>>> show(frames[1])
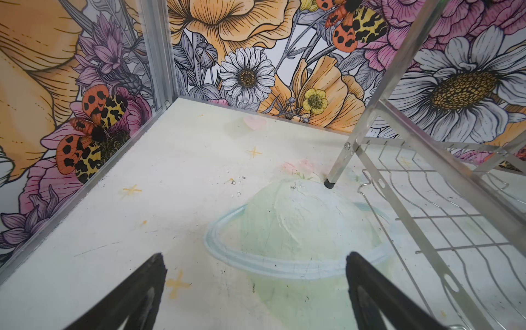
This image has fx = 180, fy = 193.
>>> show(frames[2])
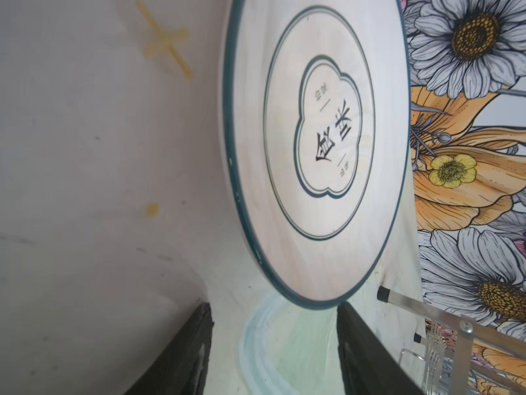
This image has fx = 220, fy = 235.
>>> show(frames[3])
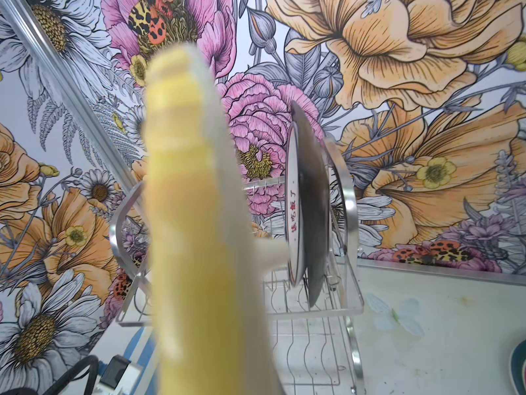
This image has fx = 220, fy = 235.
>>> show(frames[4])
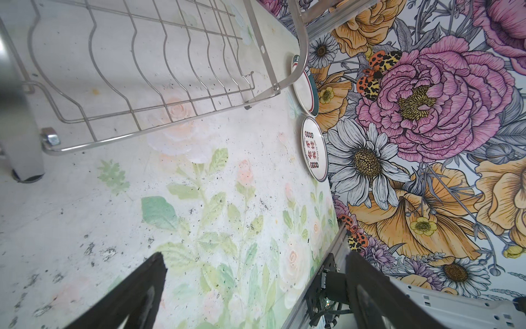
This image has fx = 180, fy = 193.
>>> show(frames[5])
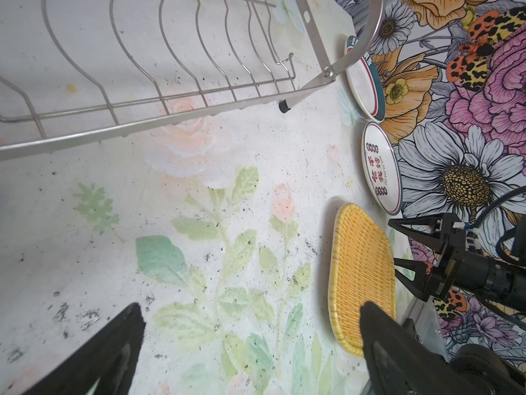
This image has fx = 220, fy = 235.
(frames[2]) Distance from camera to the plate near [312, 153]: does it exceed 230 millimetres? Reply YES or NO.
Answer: NO
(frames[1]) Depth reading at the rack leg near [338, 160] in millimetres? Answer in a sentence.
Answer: Measured from the camera, the rack leg near [338, 160] is 277 millimetres away.
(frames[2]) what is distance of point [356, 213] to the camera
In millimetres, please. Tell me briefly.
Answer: Point [356, 213] has a depth from the camera of 175 millimetres.
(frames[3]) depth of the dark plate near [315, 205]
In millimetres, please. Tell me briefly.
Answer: The dark plate near [315, 205] sits 201 millimetres from the camera.
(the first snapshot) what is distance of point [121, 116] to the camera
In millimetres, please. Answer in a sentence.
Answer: The estimated depth of point [121, 116] from the camera is 316 millimetres.
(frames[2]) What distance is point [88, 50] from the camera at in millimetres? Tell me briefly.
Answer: Measured from the camera, point [88, 50] is 66 millimetres away.
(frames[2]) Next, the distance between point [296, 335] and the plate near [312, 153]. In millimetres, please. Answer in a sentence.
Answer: Measured in 3D, the distance from point [296, 335] to the plate near [312, 153] is 116 millimetres.
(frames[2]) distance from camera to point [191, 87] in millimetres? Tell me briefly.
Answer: The camera sees point [191, 87] at a depth of 86 millimetres.
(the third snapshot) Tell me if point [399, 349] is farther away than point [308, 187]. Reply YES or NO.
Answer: YES
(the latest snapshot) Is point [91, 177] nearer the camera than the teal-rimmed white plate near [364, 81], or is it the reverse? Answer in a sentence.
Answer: From the camera's viewpoint, the closer of point [91, 177] and the teal-rimmed white plate near [364, 81] is point [91, 177].
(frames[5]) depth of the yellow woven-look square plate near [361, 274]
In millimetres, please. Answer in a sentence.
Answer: The estimated depth of the yellow woven-look square plate near [361, 274] from the camera is 355 millimetres.
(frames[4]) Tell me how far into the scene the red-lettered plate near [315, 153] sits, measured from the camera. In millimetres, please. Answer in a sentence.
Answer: Relative to the camera, the red-lettered plate near [315, 153] sits at a depth of 630 millimetres.
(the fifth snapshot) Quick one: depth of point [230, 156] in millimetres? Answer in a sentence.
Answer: Judging by eye, point [230, 156] is 243 millimetres from the camera.
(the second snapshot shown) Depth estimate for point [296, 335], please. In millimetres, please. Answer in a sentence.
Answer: Seen from the camera, point [296, 335] lies at a depth of 154 millimetres.
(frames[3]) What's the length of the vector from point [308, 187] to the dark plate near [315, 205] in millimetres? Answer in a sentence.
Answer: The vector from point [308, 187] to the dark plate near [315, 205] has a length of 16 millimetres.
